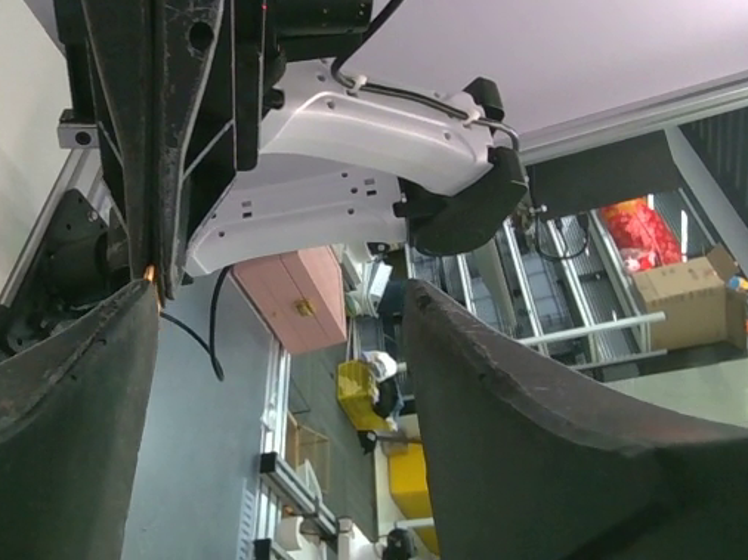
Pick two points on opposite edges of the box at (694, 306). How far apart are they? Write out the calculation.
Real size ≈ 54.0 cm
Edges: (683, 263), (704, 343)
Size in pixels = √((704 − 683)² + (343 − 263)²) = 83 px
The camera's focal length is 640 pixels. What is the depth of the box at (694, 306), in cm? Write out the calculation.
Depth = focal length × real size / size in pixels = 640 × 54.0 / 83 = 416.4 cm
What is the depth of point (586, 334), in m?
4.149
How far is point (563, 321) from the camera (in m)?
4.254
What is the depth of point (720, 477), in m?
0.046
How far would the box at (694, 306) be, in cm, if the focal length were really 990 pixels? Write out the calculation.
Depth = focal length × real size / size in pixels = 990 × 54.0 / 83 = 644.1 cm
